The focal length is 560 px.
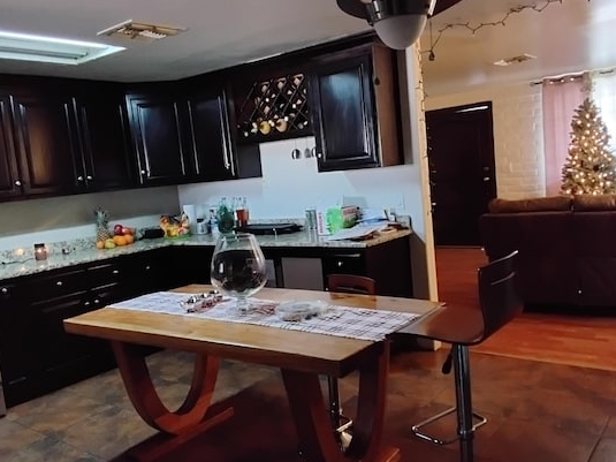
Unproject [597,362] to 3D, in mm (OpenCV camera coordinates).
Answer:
(1860, 844, 3559)

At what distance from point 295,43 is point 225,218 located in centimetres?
174

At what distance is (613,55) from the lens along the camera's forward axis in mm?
6140

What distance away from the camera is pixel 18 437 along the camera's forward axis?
325 cm

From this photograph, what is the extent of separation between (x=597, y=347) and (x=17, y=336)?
3.94 metres

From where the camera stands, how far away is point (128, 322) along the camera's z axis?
92.8 inches

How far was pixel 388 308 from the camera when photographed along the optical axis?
7.34ft

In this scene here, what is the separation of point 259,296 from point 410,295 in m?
1.84

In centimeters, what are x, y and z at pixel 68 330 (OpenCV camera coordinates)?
(-106, 44, 248)

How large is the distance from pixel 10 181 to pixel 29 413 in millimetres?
1652

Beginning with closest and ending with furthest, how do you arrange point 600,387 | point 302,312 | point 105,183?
1. point 302,312
2. point 600,387
3. point 105,183

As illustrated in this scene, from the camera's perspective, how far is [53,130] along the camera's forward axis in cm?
435

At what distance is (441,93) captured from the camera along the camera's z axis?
8.00 m

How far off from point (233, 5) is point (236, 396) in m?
2.32

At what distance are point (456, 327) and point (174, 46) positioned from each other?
2.71 m

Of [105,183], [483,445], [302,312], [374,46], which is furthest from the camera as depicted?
[105,183]

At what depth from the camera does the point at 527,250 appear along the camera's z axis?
15.4 feet

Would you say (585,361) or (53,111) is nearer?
(585,361)

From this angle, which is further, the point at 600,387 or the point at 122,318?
the point at 600,387

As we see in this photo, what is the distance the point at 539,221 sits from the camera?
4603mm

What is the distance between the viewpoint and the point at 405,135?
13.2 feet

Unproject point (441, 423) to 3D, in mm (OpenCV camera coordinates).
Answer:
(707, 1016, 2943)

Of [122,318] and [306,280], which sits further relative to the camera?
[306,280]
